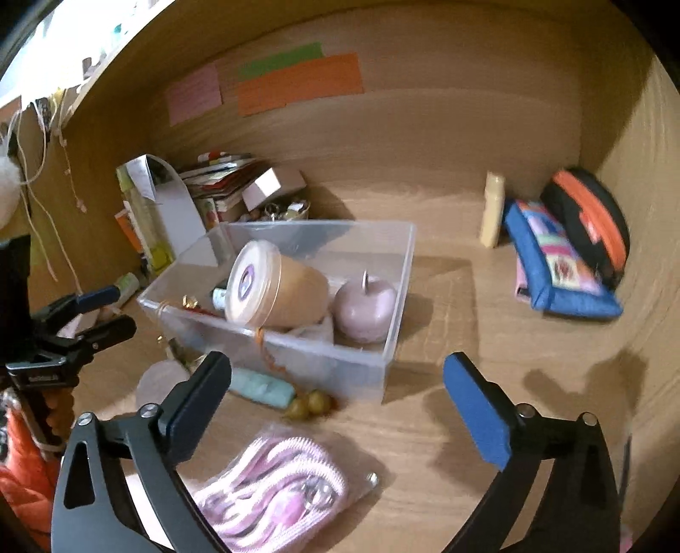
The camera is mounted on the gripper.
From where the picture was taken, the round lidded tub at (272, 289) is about 0.17m away.
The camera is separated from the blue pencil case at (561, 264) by 0.18m.
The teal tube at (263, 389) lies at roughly 0.20m from the camera.
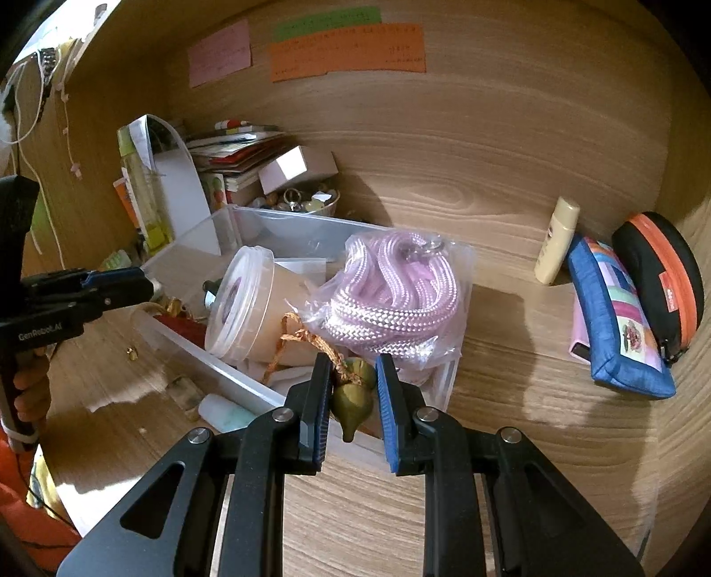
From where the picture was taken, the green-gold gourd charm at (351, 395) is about 0.10m away.
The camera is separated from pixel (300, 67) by 0.25m.
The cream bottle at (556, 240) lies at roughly 0.23m from the camera.
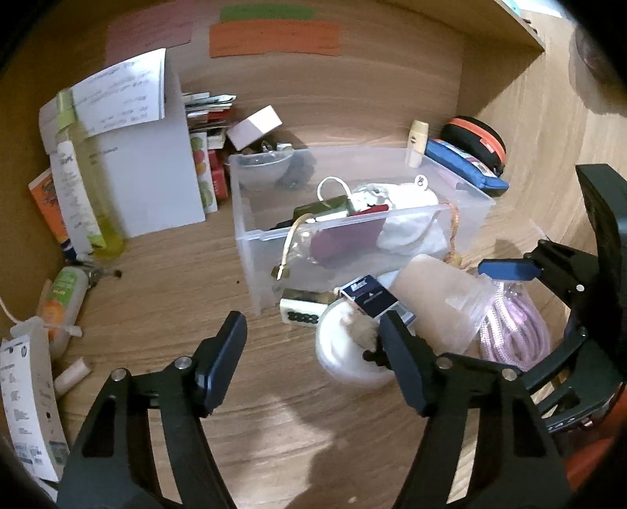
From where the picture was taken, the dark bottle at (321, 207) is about 0.22m away.
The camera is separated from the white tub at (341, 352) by 0.13m.
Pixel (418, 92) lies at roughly 0.38m from the camera.
